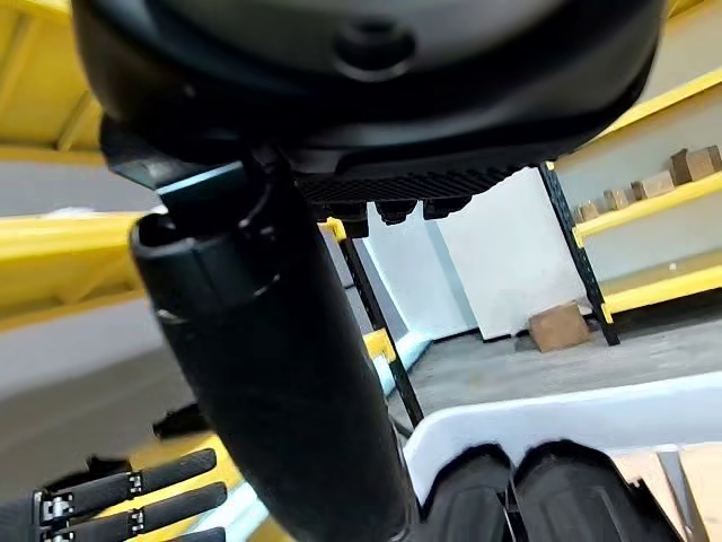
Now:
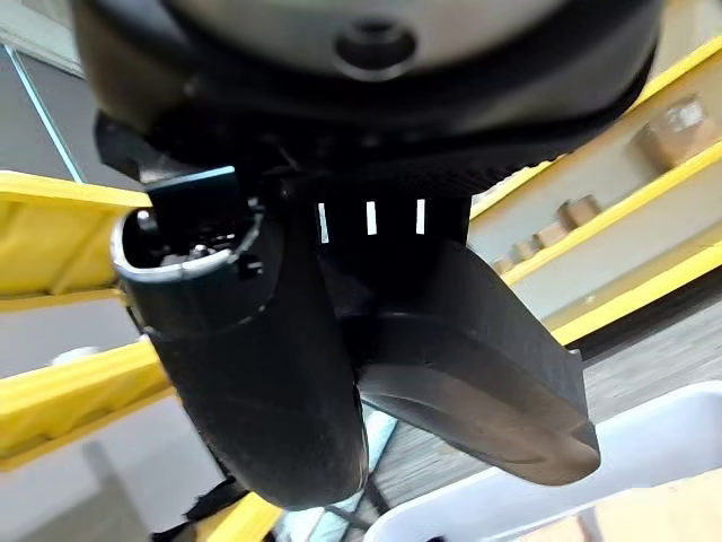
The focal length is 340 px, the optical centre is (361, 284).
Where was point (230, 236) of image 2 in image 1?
moved
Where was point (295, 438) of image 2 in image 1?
on the gripper
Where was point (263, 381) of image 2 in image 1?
on the gripper
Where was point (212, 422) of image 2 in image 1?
on the gripper
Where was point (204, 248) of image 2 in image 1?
moved
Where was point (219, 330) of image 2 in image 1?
on the gripper
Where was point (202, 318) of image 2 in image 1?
on the gripper
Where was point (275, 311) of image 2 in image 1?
on the gripper
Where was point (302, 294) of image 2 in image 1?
on the gripper
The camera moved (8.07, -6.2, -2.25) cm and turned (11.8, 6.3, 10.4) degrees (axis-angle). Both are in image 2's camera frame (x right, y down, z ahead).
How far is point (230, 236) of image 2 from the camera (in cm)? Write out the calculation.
In image 1: it moved, so can't triangulate
Depth by eye ~ 5.5 cm
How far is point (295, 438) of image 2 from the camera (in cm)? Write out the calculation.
In image 1: it moves with the camera, so can't triangulate
Depth by eye ~ 6.9 cm
